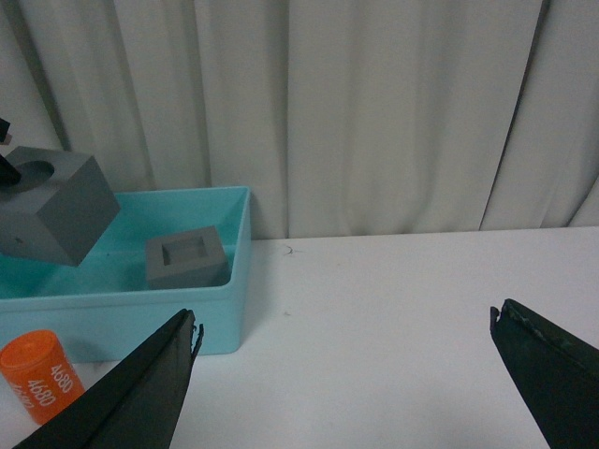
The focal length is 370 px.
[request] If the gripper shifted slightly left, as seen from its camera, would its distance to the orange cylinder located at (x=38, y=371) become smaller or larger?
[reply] Smaller
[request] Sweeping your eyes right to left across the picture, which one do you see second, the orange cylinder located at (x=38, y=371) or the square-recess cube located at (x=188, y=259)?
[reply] The orange cylinder
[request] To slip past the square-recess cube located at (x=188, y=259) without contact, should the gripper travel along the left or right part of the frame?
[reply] Right
